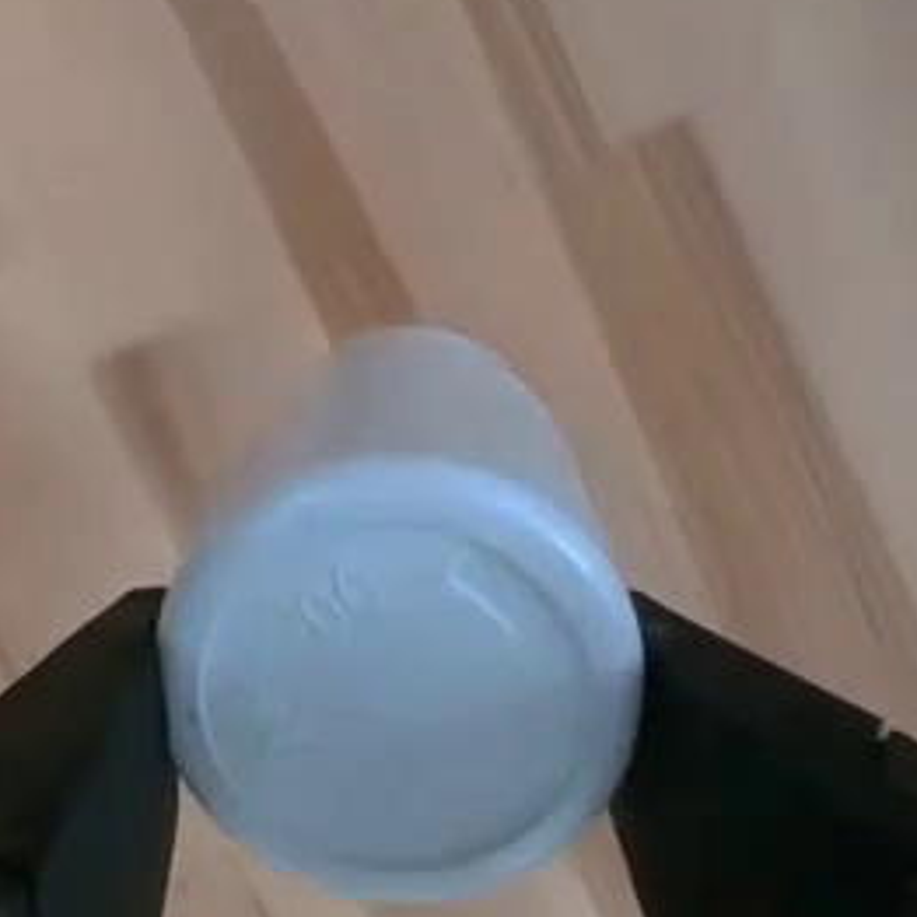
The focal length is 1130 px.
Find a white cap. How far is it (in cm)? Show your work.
Position in the image: (400, 628)
Edge pixels: (238, 503), (614, 783)
Span in the image = sqrt((614 - 238)^2 + (783 - 503)^2) = 469 px
Real span ≈ 3.7 cm
Distance from the camera = focal length * real span / span in the image = 1130 * 3.7 / 469 = 8.9 cm
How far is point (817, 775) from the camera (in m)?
0.068
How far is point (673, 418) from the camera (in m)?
0.198
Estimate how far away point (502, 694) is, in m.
0.087
